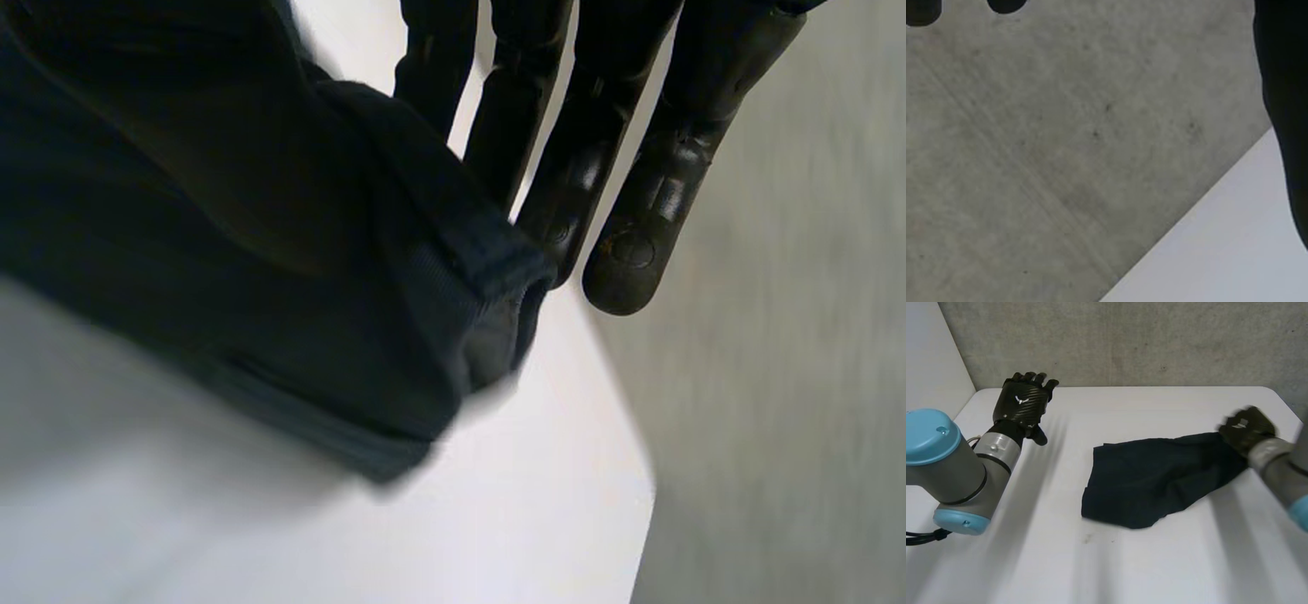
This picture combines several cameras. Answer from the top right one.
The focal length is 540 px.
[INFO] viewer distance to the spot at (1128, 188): 67.8 cm
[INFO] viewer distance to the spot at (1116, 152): 67.9 cm
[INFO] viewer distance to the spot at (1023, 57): 65.1 cm
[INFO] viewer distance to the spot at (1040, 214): 62.6 cm
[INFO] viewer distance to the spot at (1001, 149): 62.0 cm
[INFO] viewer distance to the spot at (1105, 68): 69.2 cm
